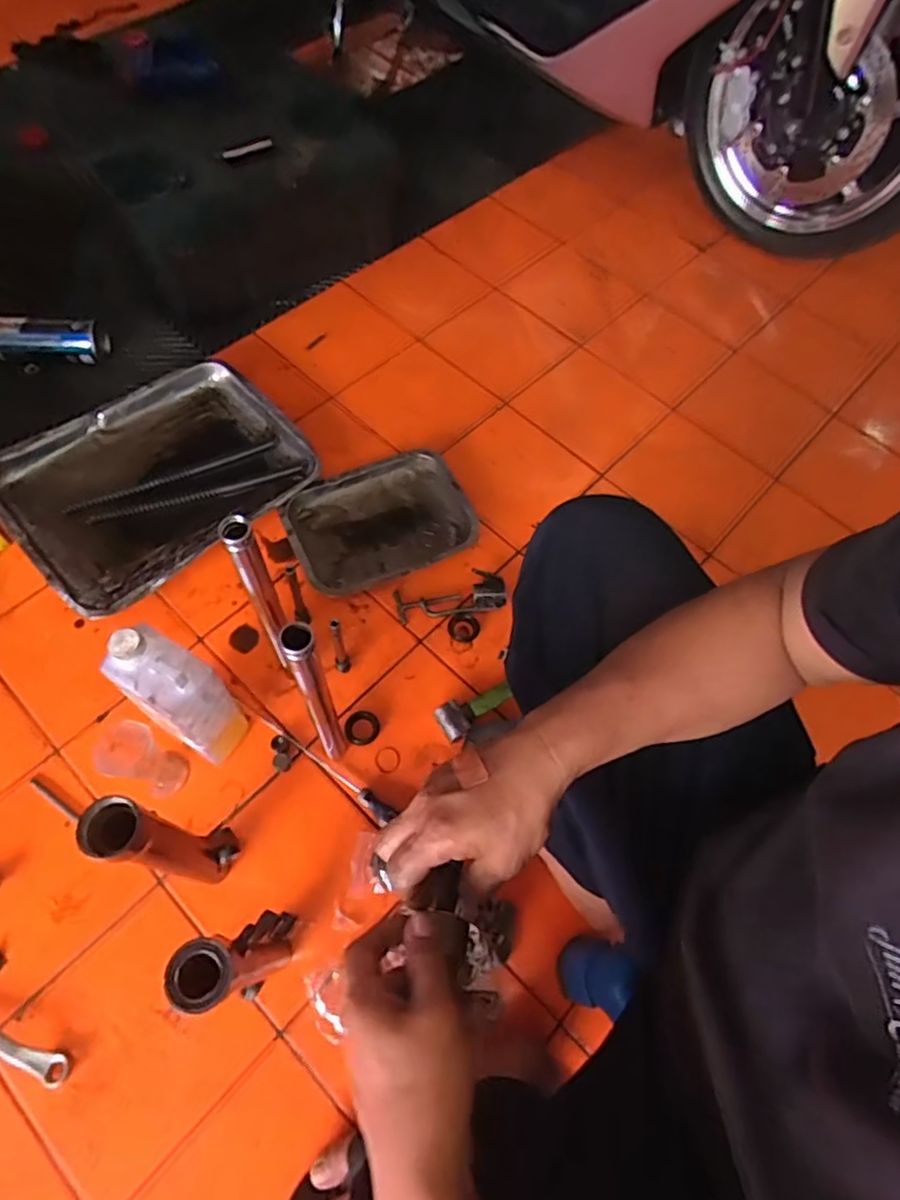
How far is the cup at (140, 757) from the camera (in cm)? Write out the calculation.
Edge pixels: (95, 742), (189, 775)
Physical size ≈ 10.6 cm
Apparent size = √((189 - 95)² + (775 - 742)²) = 100 px
Focal length ≈ 630 px
Distance = focal length · physical size / apparent size = 630 · 10.6 / 100 = 66.8 cm
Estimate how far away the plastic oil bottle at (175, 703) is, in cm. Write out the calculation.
Edge pixels: (108, 638), (244, 736)
Physical size ≈ 17.4 cm
Apparent size = √((244 - 108)² + (736 - 638)²) = 168 px
Distance = focal length · physical size / apparent size = 630 · 17.4 / 168 = 65.2 cm
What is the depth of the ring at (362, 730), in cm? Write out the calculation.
Edge pixels: (343, 728), (381, 728)
Physical size ≈ 4.5 cm
Apparent size = 381 - 343 = 38 px
Distance = focal length · physical size / apparent size = 630 · 4.5 / 38 = 74.6 cm
